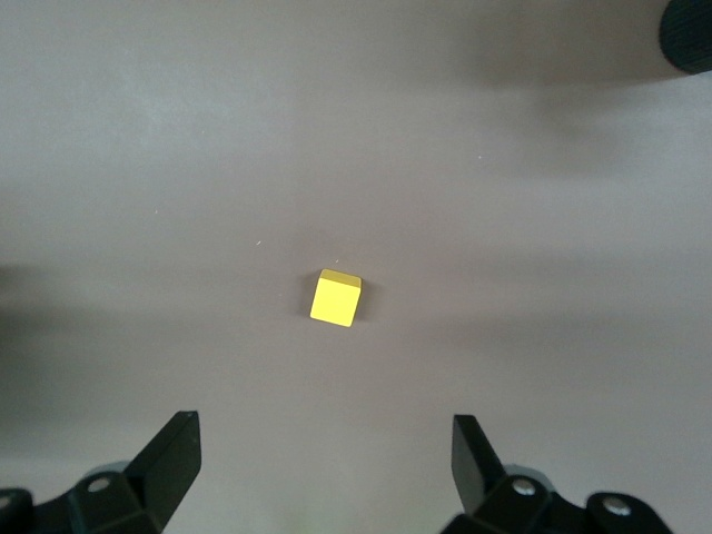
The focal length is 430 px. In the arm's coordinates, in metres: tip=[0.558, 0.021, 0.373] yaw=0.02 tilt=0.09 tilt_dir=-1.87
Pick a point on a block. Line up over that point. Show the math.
Block: pixel (335, 296)
Spot straight below the gripper: (355, 254)
Offset right in the image: about -0.023 m
Offset up in the image: about -0.041 m
Image right, in the arm's axes = (cos(yaw), sin(yaw)) = (cos(0.02), sin(0.02)) = (1.000, 0.020)
Image up, in the arm's axes = (-sin(yaw), cos(yaw)) = (-0.020, 1.000)
Move = offset right * image right + offset up * image up = -0.023 * (1.000, 0.020) + (-0.041) * (-0.020, 1.000) = (-0.022, -0.041) m
Goal = tip + move = (0.558, 0.021) + (-0.022, -0.041) = (0.536, -0.020) m
Distance to move = sqrt((-0.022)^2 + (-0.041)^2) = 0.047 m
Lined up before the move (within 0.02 m)? 0.047 >= 0.02, so no
